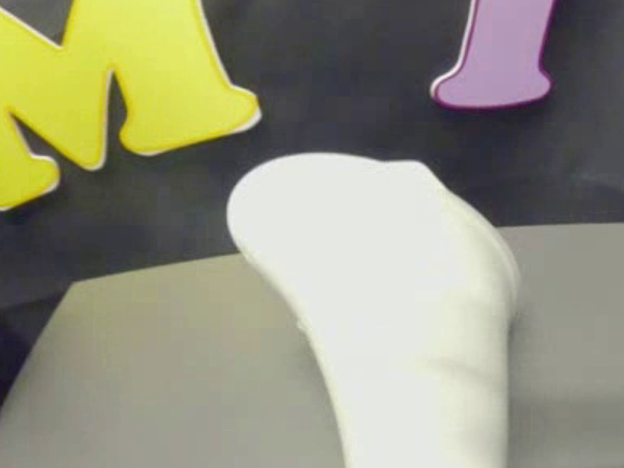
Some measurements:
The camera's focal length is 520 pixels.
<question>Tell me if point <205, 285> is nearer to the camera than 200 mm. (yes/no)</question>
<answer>No.</answer>
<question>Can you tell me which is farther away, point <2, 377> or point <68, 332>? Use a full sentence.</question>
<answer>Between point <68, 332> and point <2, 377>, the one that lies farther from the camera is point <68, 332>.</answer>
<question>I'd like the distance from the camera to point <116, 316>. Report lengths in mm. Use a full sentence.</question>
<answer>The camera is separated from point <116, 316> by 325 mm.</answer>
